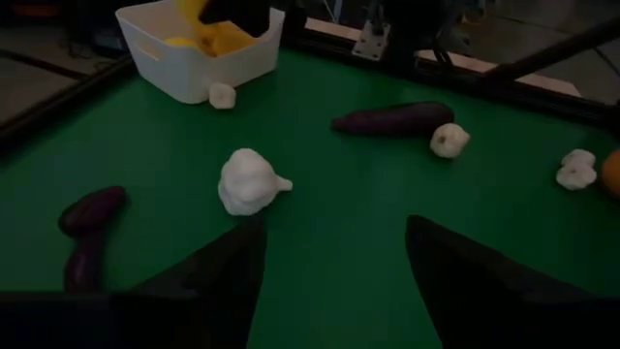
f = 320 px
The true width of the garlic bulb near (250, 185) is 5cm.
The scene depth at the garlic bulb near (250, 185) is 27cm.
